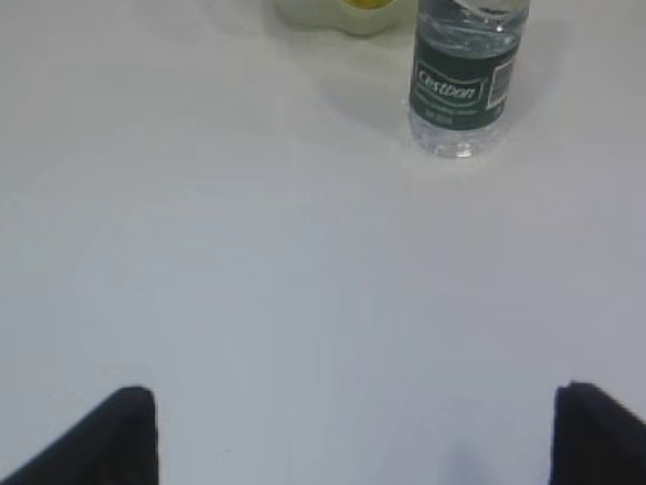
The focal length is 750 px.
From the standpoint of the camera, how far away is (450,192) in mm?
447

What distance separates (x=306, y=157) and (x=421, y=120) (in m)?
0.075

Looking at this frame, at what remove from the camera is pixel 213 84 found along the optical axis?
51.2 centimetres

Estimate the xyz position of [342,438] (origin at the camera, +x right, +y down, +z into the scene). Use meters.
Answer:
(0.009, 0.092, 0.351)

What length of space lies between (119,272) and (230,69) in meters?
0.181

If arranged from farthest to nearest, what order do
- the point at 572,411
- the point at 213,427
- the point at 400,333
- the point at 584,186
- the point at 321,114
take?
the point at 321,114
the point at 584,186
the point at 400,333
the point at 213,427
the point at 572,411

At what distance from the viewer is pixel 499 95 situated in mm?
430

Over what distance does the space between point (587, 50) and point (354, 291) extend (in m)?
0.265

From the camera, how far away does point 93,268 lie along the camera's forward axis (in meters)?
0.416

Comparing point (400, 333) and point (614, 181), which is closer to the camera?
point (400, 333)

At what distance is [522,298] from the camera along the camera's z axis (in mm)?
398

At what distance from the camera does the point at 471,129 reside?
0.442m

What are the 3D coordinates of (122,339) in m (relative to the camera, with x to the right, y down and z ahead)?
(-0.103, 0.050, 0.387)

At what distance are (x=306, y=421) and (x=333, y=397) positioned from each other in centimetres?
1.8

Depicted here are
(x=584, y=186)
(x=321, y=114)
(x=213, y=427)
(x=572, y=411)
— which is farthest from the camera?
(x=321, y=114)

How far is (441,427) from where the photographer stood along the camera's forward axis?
35.4 centimetres

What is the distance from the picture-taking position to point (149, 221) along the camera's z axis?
0.437 m

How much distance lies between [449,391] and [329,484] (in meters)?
0.074

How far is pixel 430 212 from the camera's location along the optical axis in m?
0.437

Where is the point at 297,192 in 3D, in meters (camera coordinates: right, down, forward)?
(-0.016, -0.030, 0.449)

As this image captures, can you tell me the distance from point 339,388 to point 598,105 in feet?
0.881

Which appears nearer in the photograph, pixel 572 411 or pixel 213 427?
pixel 572 411

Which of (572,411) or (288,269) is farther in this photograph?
(288,269)
